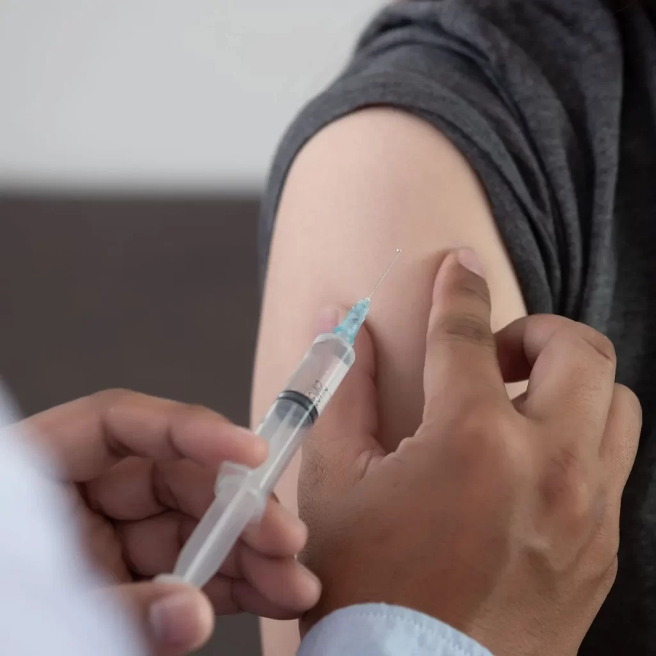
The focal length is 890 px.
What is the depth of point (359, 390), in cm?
28.4
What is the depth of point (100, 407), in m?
0.243
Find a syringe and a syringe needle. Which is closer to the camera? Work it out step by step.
Syringe: pixel (283, 446), depth ≈ 25.0 cm
Syringe needle: pixel (385, 273), depth ≈ 29.3 cm
Depths: 25.0 < 29.3
Closer: syringe
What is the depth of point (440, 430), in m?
0.239
